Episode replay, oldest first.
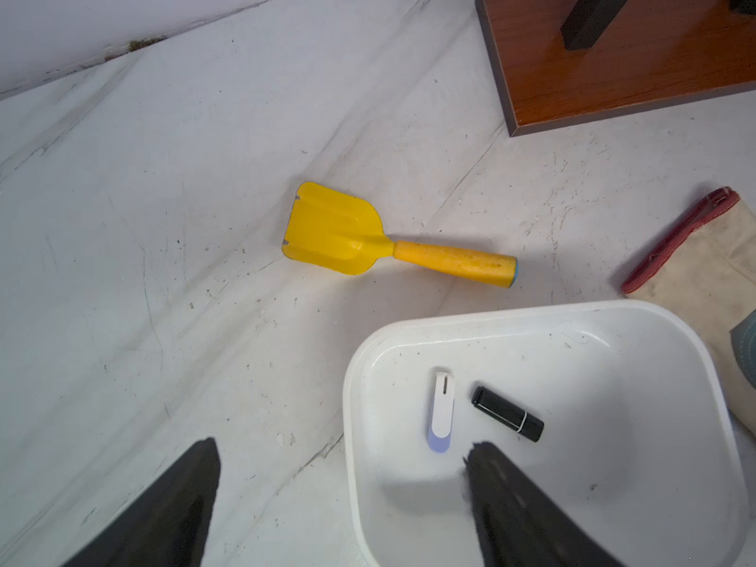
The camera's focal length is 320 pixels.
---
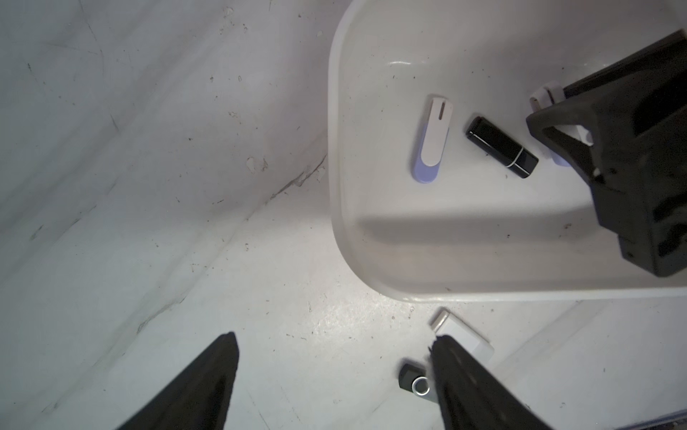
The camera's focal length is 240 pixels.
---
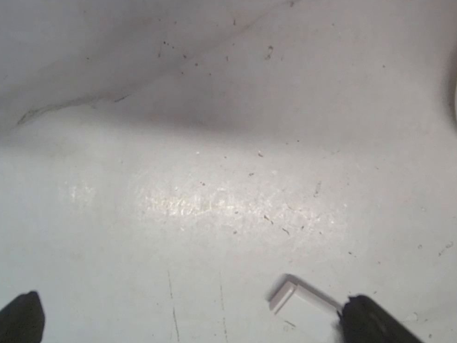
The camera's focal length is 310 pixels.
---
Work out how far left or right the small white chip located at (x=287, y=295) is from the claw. right: 5.0 centimeters
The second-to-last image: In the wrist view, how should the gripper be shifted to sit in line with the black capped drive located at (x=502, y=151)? right: 12.3 centimeters, then up: 4.4 centimeters
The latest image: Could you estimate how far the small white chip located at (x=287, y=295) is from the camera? 17.4 centimeters
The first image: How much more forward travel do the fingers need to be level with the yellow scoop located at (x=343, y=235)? 21.3 centimeters
